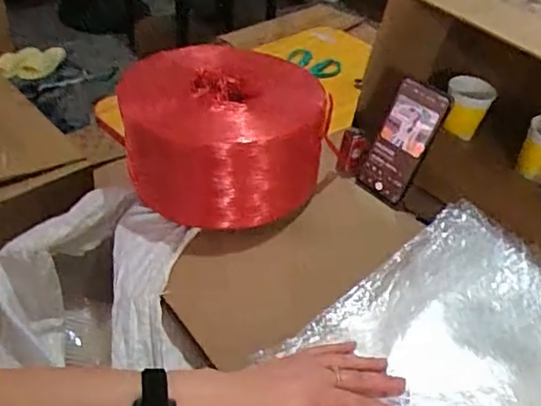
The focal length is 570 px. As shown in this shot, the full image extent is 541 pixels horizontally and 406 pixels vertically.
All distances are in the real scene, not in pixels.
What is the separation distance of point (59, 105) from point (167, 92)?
163.7cm

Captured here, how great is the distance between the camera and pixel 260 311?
0.677m

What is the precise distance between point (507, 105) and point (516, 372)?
43.1 cm

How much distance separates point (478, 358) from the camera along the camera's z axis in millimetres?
587

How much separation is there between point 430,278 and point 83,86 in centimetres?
181.7

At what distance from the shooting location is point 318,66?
104.0cm

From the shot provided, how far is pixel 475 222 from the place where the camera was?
68.0cm

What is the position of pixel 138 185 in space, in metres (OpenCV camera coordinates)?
(-0.165, -0.021, 0.712)

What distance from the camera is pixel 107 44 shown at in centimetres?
216.8

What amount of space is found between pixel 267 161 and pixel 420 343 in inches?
10.11

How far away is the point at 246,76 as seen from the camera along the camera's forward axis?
2.455 feet

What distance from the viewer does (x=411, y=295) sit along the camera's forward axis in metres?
0.627

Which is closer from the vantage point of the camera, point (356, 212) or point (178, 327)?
point (178, 327)

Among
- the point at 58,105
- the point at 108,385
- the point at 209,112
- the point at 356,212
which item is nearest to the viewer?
the point at 108,385

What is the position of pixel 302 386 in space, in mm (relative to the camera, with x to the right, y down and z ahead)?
(29, 167, 517)

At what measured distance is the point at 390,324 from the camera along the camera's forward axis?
0.605 meters

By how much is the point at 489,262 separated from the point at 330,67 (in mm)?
553

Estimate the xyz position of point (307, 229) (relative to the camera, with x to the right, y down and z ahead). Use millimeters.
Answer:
(47, 34, 732)

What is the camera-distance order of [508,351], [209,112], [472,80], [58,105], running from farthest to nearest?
[58,105], [472,80], [209,112], [508,351]

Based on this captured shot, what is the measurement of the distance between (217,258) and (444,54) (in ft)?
1.486

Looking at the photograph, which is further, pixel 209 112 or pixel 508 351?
pixel 209 112

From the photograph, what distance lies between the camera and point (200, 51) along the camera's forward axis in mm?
778

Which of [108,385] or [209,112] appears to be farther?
[209,112]
